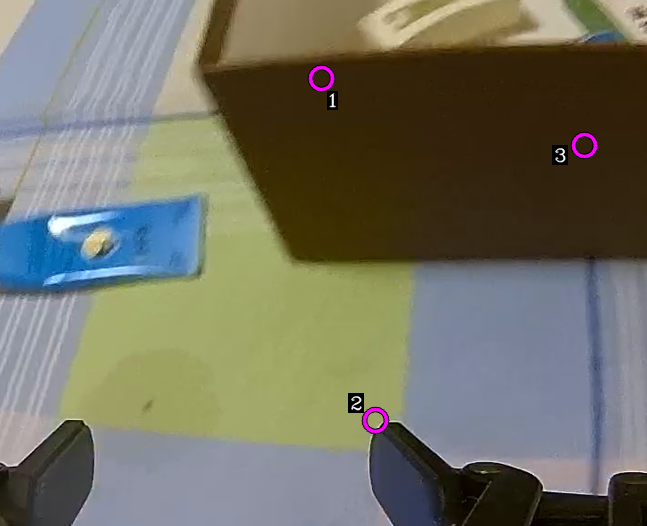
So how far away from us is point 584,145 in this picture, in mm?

Around 210 millimetres

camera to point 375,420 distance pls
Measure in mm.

Around 254 millimetres

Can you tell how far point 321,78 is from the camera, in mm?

Around 197 millimetres

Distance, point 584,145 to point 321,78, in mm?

Around 88 millimetres

